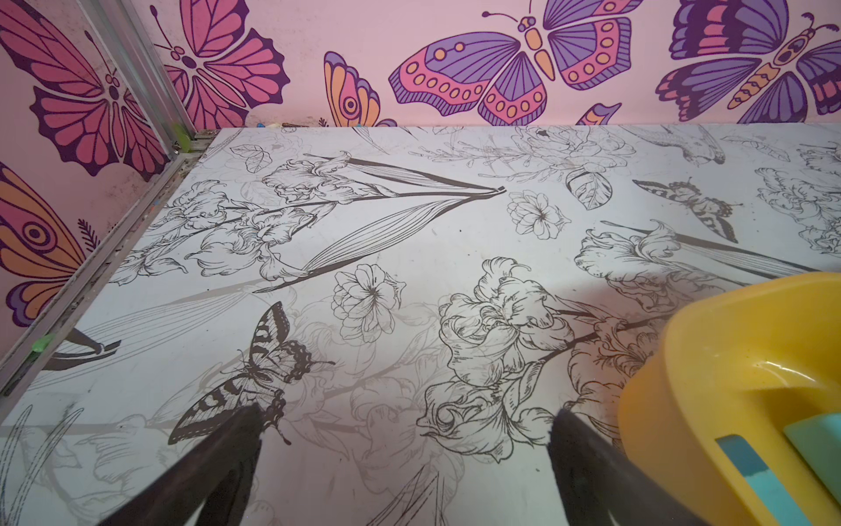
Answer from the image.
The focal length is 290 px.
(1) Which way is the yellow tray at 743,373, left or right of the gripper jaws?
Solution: Looks like right.
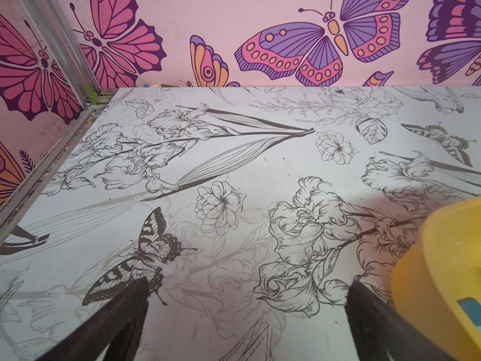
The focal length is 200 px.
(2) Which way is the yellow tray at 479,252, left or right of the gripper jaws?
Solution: Looks like right.
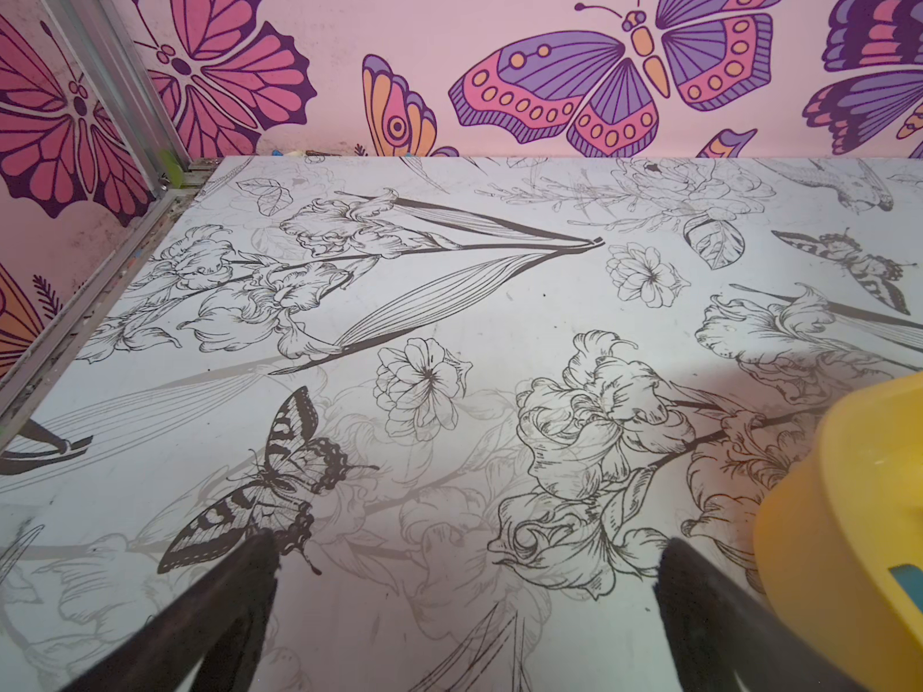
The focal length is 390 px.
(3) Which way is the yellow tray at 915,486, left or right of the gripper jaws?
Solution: Looks like right.
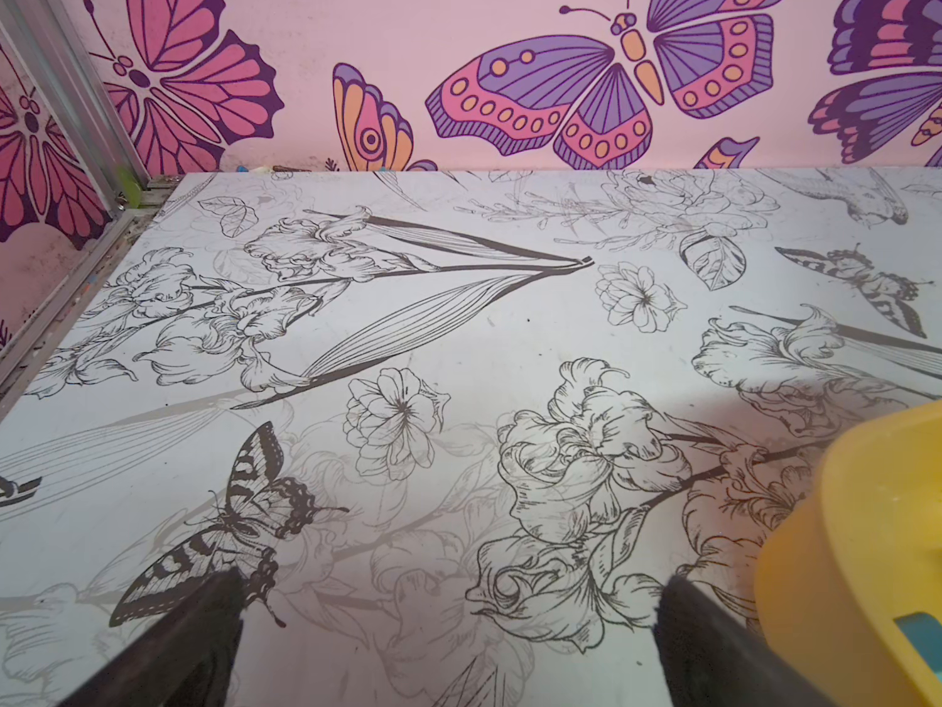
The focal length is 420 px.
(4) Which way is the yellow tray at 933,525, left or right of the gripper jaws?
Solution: Looks like right.
